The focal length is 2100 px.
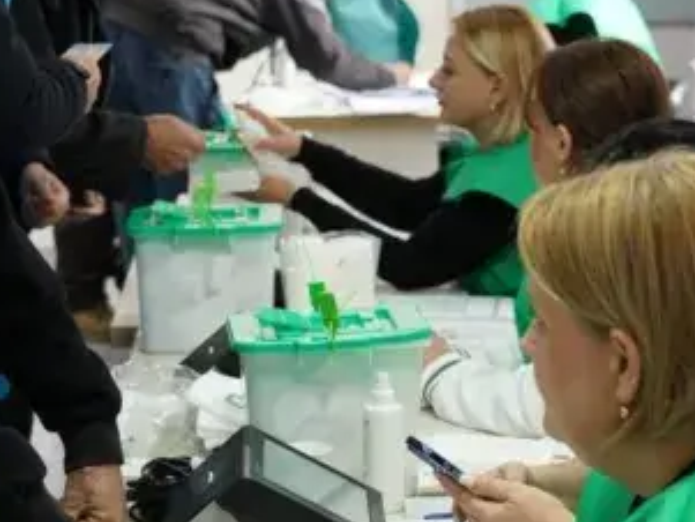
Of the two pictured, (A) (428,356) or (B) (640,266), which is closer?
(B) (640,266)

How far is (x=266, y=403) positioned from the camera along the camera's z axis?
268cm

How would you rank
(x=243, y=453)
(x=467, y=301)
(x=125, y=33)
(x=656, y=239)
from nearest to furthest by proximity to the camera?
1. (x=656, y=239)
2. (x=243, y=453)
3. (x=467, y=301)
4. (x=125, y=33)

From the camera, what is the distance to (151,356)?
3622mm

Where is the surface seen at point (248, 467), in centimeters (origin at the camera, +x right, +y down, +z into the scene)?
(-11, 23, 231)

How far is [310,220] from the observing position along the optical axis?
4.44 meters

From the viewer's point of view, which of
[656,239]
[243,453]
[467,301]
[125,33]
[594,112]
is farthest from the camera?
[125,33]

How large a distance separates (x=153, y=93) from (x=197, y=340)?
5.43 ft

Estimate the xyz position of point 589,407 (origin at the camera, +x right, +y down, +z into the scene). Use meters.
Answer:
(0.17, 0.10, 1.49)

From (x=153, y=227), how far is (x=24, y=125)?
1.33 ft

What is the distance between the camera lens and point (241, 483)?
2.27 m

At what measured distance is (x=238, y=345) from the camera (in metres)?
2.66

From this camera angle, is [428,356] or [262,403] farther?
[428,356]

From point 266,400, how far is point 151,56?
8.54ft

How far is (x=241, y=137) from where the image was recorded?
14.9 feet

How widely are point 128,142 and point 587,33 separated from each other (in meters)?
1.37

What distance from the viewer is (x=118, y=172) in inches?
164

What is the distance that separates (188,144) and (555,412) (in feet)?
9.02

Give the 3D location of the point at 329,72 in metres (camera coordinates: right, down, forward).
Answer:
(-0.05, -0.50, 5.54)

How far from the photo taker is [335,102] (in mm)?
5496

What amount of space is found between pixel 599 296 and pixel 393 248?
2626 millimetres

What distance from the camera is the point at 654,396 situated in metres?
1.46

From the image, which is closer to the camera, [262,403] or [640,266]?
[640,266]
